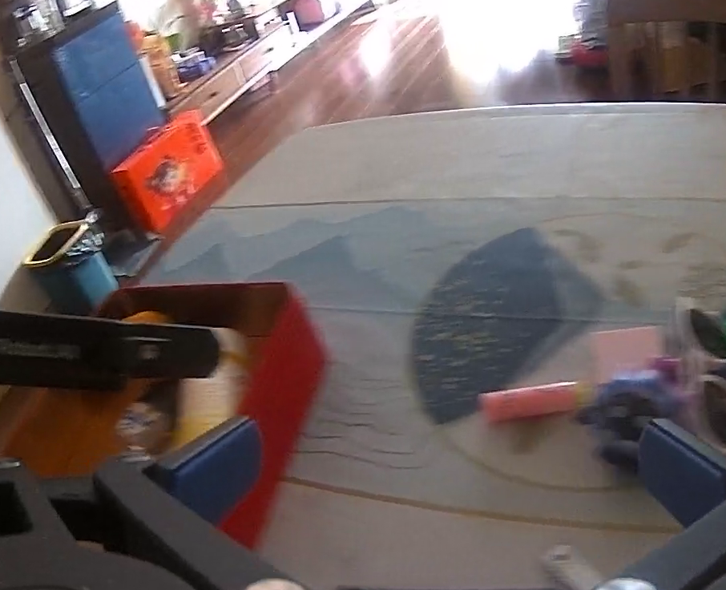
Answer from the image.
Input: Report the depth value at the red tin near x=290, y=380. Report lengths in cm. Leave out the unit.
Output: 36.7
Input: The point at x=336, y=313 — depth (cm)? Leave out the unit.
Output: 45.1
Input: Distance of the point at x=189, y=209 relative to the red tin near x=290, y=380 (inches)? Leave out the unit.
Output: 86.4
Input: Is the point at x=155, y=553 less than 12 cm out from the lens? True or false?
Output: true
